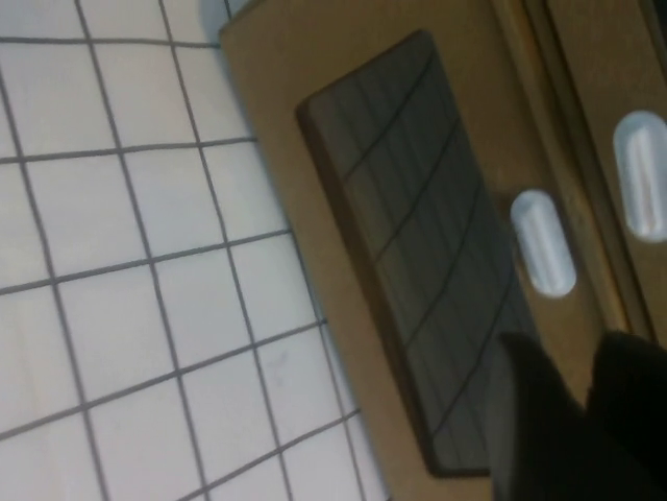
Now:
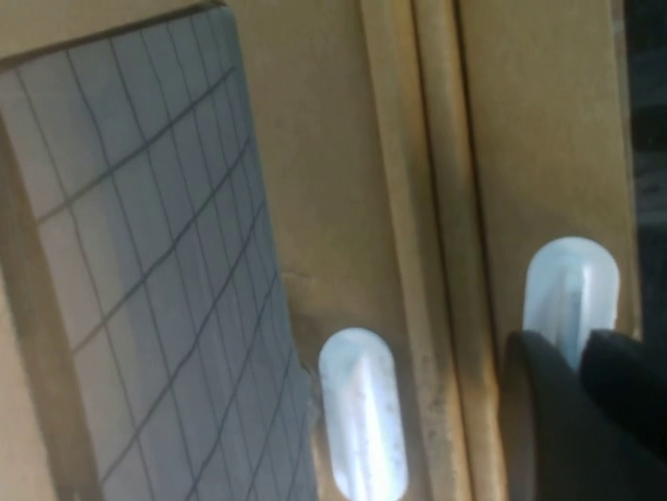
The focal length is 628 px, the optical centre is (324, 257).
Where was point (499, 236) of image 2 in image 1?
[598, 119]
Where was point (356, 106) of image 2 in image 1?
[505, 69]
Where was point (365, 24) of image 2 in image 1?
[500, 26]
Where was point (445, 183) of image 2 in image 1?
[561, 97]
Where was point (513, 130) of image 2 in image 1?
[592, 60]
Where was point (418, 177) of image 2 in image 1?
[545, 98]
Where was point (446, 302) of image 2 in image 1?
[577, 164]
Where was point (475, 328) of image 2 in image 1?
[596, 175]
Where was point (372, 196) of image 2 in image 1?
[523, 115]
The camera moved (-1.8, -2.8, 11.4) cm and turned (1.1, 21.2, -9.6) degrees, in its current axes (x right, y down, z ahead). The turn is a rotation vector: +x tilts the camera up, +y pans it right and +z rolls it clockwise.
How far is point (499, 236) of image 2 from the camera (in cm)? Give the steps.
Same point in image 1: (598, 119)
Lens distortion: small
With the camera's turn undone = (598, 119) rotated by (-1.1, -21.2, 9.6) degrees = (366, 168)
Parallax in x = 366 − 499 = -133 px
Pixels from centre = 366 − 324 = 42 px
Depth = (focal length × move right − pixels from centre × move ahead) / parallax = (628 × (-1.8) − 42 × 11.4) / (-133) = (-1130.4 − 478.8) / (-133) = -1609.2 / (-133) = 12.1 cm
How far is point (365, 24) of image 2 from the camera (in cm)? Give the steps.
Same point in image 1: (500, 26)
Lens distortion: small
With the camera's turn undone = (500, 26) rotated by (-1.1, -21.2, 9.6) degrees = (297, 61)
Parallax in x = 297 − 365 = -68 px
Pixels from centre = 297 − 324 = -27 px
Depth = (focal length × move right − pixels from centre × move ahead) / parallax = (628 × (-1.8) − (-27) × 11.4) / (-68) = (-1130.4 − (-307.8)) / (-68) = -822.6 / (-68) = 12.1 cm
